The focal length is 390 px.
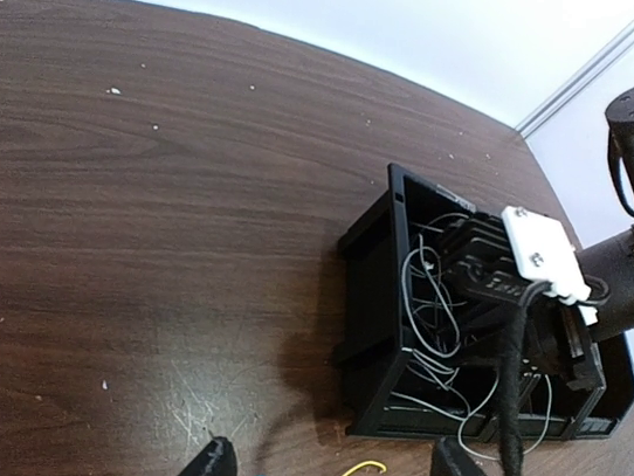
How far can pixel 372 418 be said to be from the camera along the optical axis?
20.5 cm

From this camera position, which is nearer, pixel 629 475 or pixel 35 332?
pixel 35 332

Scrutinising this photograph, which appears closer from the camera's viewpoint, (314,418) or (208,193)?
(314,418)

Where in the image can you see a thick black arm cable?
[516, 430]

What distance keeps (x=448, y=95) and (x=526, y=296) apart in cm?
59.0

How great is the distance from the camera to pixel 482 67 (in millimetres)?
613

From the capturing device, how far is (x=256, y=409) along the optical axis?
0.22m

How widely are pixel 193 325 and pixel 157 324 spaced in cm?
2.3

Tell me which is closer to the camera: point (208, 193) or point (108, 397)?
point (108, 397)

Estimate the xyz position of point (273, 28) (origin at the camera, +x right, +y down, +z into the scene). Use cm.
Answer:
(-6.1, -28.4, 48.2)

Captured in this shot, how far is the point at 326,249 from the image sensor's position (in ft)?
1.02

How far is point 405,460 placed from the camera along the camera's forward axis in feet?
0.80

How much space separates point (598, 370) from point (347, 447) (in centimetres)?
16.1

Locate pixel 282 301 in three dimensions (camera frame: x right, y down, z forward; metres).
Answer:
(-0.024, 0.043, 0.267)

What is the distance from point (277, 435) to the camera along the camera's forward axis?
0.705ft

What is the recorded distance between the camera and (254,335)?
24.4cm

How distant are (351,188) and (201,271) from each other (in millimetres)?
171

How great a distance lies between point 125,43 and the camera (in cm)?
32.7
